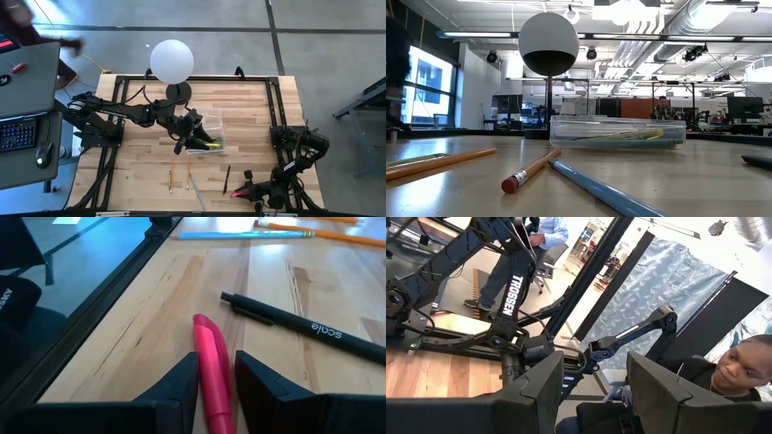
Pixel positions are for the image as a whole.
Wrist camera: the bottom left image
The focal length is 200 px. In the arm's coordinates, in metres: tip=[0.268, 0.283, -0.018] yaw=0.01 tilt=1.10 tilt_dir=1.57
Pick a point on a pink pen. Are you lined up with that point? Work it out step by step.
Pink pen: at (212, 370)
Where the gripper would land, going straight down: (215, 360)
Error right in the image ~ -0.003 m
Error up in the image ~ -0.011 m
Image right, in the arm's axes = (cos(yaw), sin(yaw)) = (cos(0.01), sin(0.01)) = (1.000, 0.010)
Image up, in the arm's axes = (-sin(yaw), cos(yaw)) = (-0.010, 1.000)
Move = error right * image right + error up * image up = -0.003 * (1.000, 0.010) + (-0.011) * (-0.010, 1.000) = (-0.003, -0.011) m
Goal = tip + move = (0.268, 0.283) + (-0.003, -0.011) = (0.265, 0.272) m
Length of the move = sqrt((-0.003)**2 + (-0.011)**2) = 0.011 m
Lined up (within 0.02 m)? 0.011 < 0.02, so yes
